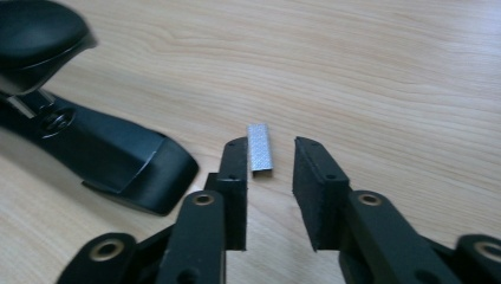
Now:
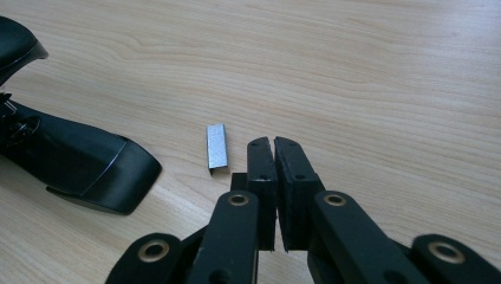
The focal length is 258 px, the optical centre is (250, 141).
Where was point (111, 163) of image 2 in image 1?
[149, 161]
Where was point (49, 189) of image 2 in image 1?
[84, 185]
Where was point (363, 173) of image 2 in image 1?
[421, 184]
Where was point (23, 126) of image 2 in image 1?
[58, 117]
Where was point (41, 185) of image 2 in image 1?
[77, 179]
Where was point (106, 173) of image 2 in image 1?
[144, 170]
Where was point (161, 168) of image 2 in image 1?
[198, 168]
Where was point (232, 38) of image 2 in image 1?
[269, 32]
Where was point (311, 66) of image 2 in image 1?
[356, 64]
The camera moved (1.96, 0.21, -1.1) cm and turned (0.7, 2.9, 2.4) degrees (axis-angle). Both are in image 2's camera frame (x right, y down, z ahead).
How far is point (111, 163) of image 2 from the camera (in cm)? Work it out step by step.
In image 1: (149, 161)
Lens distortion: small
Corrected for the turn = (149, 161) rotated by (-0.7, -2.9, -2.4) degrees = (135, 169)
Parallax in x = 135 − 111 = 24 px
Pixels from centre = 135 − 250 = -115 px
Depth = (focal length × move right − pixels from centre × move ahead) ÷ parallax = (258 × 1.96 − (-115) × (-1.1)) ÷ 24 = (505.68 − 126.5) ÷ 24 = 379.18 ÷ 24 = 15.8 cm
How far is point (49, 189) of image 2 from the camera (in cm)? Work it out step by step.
In image 1: (84, 185)
Lens distortion: small
Corrected for the turn = (84, 185) rotated by (-0.7, -2.9, -2.4) degrees = (67, 197)
Parallax in x = 67 − 49 = 18 px
Pixels from centre = 67 − 250 = -183 px
Depth = (focal length × move right − pixels from centre × move ahead) ÷ parallax = (258 × 1.96 − (-183) × (-1.1)) ÷ 18 = (505.68 − 201.3) ÷ 18 = 304.38 ÷ 18 = 16.9 cm
